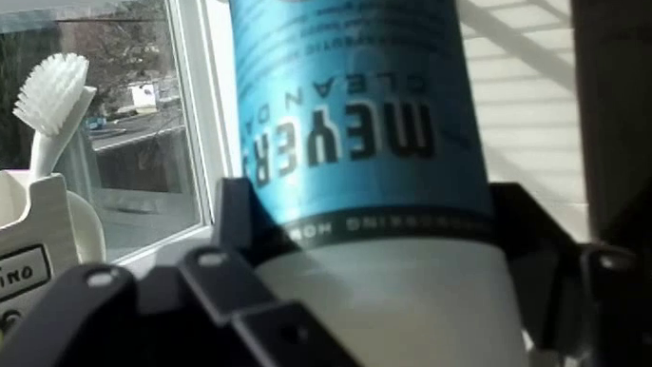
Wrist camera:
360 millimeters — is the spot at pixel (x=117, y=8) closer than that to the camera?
no
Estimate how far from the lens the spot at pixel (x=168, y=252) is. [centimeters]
81.8
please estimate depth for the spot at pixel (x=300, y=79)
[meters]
0.147
